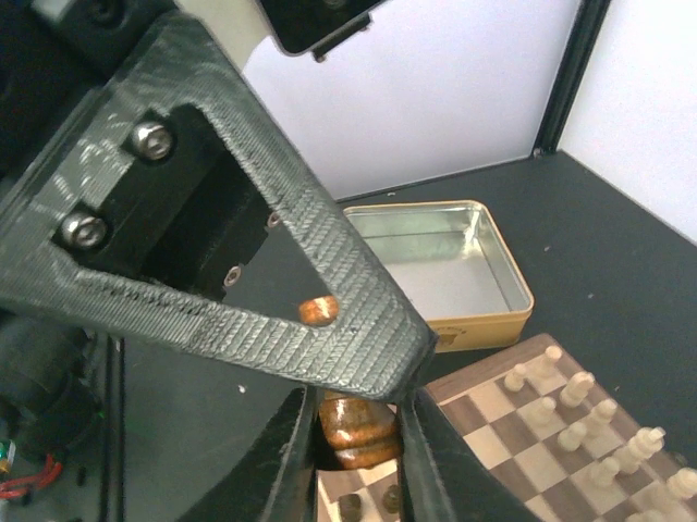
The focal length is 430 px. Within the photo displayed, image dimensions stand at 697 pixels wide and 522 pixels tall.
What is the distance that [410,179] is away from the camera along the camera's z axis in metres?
0.747

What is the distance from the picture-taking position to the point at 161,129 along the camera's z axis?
3.22 inches

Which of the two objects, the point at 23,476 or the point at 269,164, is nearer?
the point at 269,164

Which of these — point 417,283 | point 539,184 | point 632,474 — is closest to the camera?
point 632,474

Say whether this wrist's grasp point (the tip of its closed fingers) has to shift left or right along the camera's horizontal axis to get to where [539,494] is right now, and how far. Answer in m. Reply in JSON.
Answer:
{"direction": "right", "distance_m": 0.145}

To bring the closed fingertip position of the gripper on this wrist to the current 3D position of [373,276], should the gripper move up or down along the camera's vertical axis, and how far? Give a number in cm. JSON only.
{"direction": "up", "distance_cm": 3.1}

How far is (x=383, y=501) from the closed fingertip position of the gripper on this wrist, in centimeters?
26.6

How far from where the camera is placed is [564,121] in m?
0.739

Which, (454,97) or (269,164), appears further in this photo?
(454,97)

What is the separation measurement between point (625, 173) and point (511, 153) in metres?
0.197

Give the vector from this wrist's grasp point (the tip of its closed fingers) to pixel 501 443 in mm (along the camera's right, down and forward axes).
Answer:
(126, 115, 252)

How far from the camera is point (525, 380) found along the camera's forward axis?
1.275 feet

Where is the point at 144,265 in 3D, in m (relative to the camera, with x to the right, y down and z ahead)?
(-0.052, 0.001, 0.110)

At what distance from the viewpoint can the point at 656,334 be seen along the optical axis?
0.452 meters

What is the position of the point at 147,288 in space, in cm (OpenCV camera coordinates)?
(-3.6, 0.5, 7.7)

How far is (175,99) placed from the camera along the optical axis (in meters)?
0.080

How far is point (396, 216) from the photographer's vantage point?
544mm

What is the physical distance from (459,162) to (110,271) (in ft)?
2.435

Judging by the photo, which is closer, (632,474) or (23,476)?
(632,474)

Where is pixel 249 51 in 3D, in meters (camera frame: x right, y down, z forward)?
(-0.029, -0.065, 0.130)

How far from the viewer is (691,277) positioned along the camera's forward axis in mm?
512

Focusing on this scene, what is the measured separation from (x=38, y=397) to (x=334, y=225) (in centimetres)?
32.4

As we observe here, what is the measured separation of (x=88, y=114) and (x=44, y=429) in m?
0.346

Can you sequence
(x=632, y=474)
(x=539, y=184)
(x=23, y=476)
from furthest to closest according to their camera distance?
1. (x=539, y=184)
2. (x=23, y=476)
3. (x=632, y=474)

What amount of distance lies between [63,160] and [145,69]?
2.3 cm

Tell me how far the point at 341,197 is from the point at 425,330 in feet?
2.153

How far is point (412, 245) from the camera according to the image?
562mm
